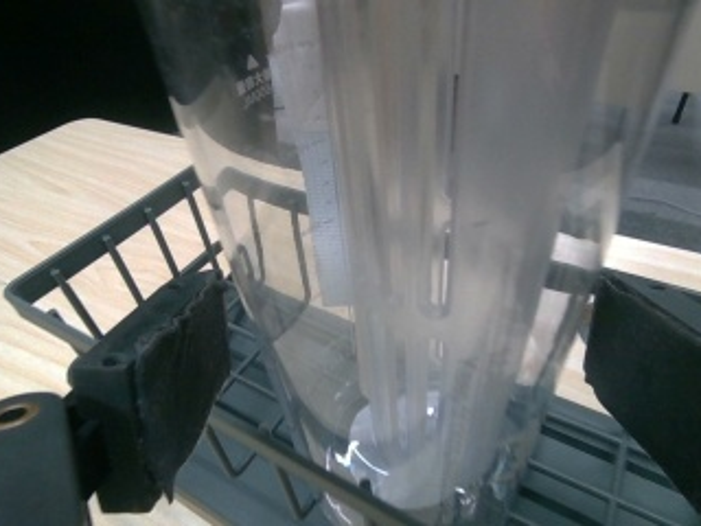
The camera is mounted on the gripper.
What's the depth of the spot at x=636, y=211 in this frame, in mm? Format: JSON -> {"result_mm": 1284}
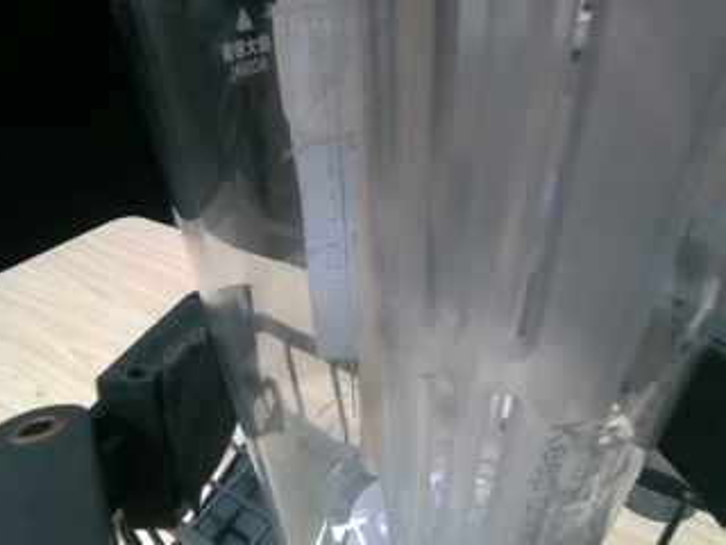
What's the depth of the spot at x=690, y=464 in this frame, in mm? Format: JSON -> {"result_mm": 75}
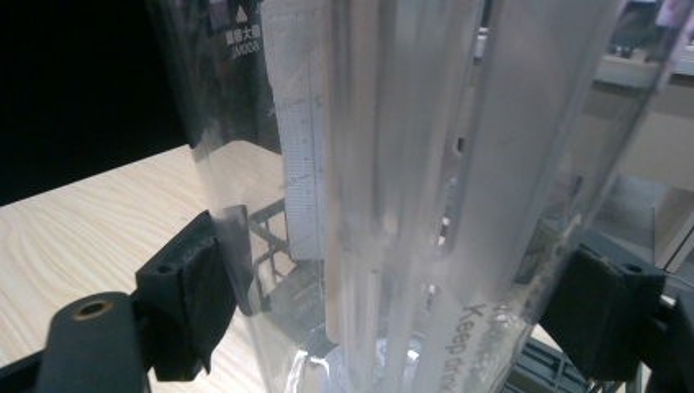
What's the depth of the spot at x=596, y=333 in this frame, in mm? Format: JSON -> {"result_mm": 69}
